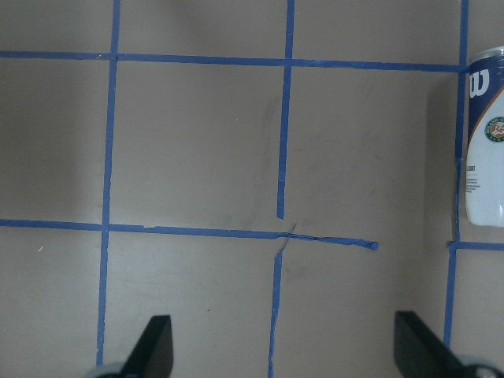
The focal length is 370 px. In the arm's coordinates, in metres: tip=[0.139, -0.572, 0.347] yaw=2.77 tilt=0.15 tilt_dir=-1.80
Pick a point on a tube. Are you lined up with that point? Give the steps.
Tube: at (484, 157)
Going straight down, the gripper lands at: (270, 243)
Error right in the picture ≈ 0.260 m
Error up in the picture ≈ 0.104 m
Picture right, in the arm's axes = (cos(yaw), sin(yaw)) = (cos(2.77), sin(2.77)) = (-0.932, 0.363)
Picture up, in the arm's axes = (-sin(yaw), cos(yaw)) = (-0.363, -0.932)
Move = error right × picture right + error up × picture up = 0.260 × (-0.932, 0.363) + 0.104 × (-0.363, -0.932) = (-0.280, -0.003) m
Goal = tip + move = (0.139, -0.572) + (-0.280, -0.003) = (-0.141, -0.575) m
Length of the move = √((-0.280)² + (-0.003)²) = 0.280 m
Lined up (within 0.02 m)? 0.280 ≥ 0.02, so no
